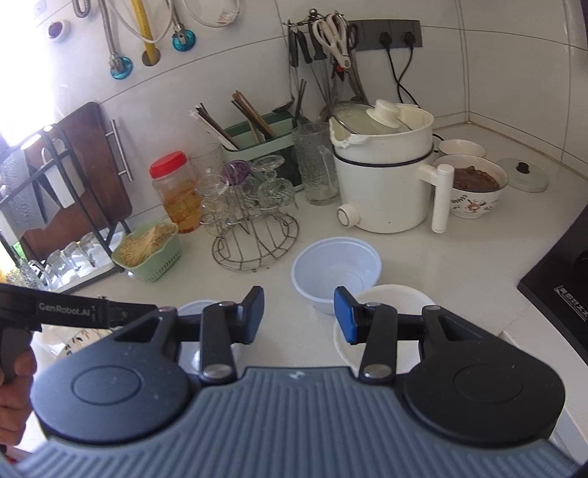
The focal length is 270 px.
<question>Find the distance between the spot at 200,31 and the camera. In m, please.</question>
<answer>0.457 metres.</answer>
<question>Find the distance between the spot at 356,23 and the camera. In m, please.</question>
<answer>0.535 metres.</answer>
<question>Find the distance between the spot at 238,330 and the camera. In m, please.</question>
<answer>0.089 metres.</answer>
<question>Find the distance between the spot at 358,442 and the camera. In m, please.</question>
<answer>0.035 metres.</answer>
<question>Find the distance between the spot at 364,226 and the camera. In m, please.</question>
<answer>0.449 metres.</answer>
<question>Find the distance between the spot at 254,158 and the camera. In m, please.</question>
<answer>0.539 metres.</answer>
